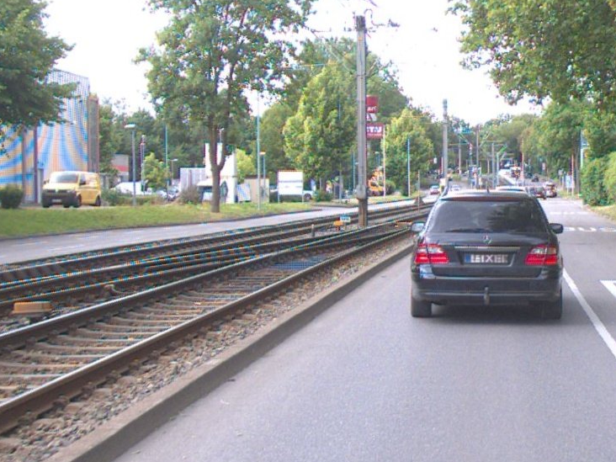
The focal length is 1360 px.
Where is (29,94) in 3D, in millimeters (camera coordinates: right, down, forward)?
(-11786, -5606, 60208)

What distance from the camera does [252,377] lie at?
10863 mm

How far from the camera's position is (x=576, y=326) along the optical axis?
49.1 feet

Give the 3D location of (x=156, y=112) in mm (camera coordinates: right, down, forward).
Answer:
(-7945, -6035, 73644)

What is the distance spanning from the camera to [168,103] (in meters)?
74.7

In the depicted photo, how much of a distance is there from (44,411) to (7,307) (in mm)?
7644

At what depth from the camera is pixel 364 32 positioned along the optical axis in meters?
51.6

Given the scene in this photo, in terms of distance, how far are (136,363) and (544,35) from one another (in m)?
26.5

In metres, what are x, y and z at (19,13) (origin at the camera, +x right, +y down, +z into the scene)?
(-12.28, -8.94, 60.43)

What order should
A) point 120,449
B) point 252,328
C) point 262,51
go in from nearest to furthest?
point 120,449 → point 252,328 → point 262,51

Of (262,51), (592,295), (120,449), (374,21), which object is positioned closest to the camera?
(120,449)

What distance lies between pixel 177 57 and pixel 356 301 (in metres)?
57.7

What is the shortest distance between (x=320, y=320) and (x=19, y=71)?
1825 inches

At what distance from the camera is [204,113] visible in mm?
74425

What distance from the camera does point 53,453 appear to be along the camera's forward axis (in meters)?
7.47

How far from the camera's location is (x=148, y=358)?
1198cm

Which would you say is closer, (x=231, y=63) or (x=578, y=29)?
(x=578, y=29)

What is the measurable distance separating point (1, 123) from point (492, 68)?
27.5 meters

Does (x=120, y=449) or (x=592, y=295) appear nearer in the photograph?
(x=120, y=449)

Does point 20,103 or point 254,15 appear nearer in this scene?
point 20,103

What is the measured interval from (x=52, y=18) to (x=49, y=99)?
3.83 metres

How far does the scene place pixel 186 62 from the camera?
3088 inches

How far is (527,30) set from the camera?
3627 cm
